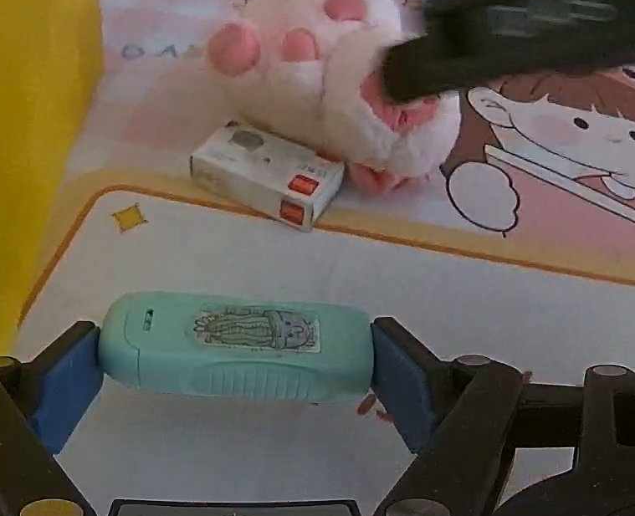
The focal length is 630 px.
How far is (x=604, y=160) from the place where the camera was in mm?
296

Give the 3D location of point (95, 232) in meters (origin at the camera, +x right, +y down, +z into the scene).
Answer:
(-0.082, -0.008, 0.222)

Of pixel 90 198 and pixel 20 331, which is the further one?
pixel 90 198

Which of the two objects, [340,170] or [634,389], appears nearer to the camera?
[634,389]

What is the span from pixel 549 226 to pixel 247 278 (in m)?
0.131

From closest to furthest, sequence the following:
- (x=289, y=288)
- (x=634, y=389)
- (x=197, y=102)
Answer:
(x=634, y=389), (x=289, y=288), (x=197, y=102)

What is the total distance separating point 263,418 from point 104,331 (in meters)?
0.066

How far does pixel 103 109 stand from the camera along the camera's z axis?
10.83 inches

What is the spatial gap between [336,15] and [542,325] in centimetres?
13.9

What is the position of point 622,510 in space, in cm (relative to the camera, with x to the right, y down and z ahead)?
(3.6, 3.0, 6.2)

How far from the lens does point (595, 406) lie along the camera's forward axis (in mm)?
86

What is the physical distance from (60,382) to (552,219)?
0.217 m

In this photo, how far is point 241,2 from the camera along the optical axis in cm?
37.2

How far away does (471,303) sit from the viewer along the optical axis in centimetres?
22.1

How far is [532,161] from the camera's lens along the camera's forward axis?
286 millimetres

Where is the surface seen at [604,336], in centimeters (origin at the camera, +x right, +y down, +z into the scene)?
(10.8, 3.2, 21.7)

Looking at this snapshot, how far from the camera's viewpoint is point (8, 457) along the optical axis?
0.227 ft

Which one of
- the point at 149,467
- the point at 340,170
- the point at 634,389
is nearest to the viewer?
the point at 634,389

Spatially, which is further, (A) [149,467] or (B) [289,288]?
(B) [289,288]

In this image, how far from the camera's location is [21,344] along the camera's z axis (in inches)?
7.25

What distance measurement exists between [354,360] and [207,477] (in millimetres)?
62

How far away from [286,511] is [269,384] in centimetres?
7.0

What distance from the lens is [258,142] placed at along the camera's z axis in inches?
9.69
